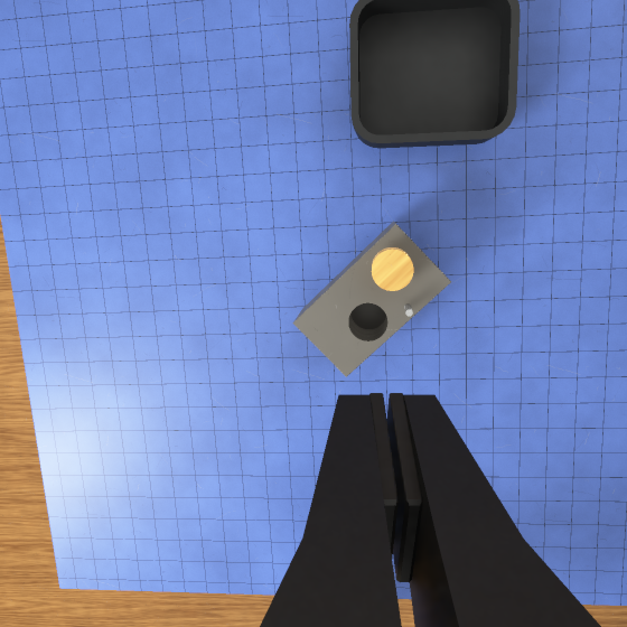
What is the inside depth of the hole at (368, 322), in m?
0.039
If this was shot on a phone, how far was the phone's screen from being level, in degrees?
13
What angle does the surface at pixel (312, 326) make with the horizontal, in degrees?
0
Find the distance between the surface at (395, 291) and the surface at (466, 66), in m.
0.180
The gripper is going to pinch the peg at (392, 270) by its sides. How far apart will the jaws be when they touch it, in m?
0.029
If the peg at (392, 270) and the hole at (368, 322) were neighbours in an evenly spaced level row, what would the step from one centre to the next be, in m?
0.044
